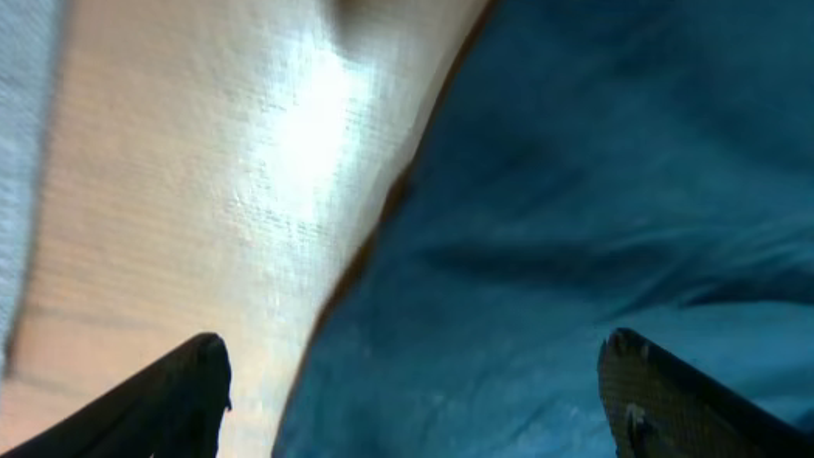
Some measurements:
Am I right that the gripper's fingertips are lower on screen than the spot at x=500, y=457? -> no
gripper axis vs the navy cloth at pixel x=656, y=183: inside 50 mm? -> no
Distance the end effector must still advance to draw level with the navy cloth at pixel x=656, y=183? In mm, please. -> approximately 77 mm
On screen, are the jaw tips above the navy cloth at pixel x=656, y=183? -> no
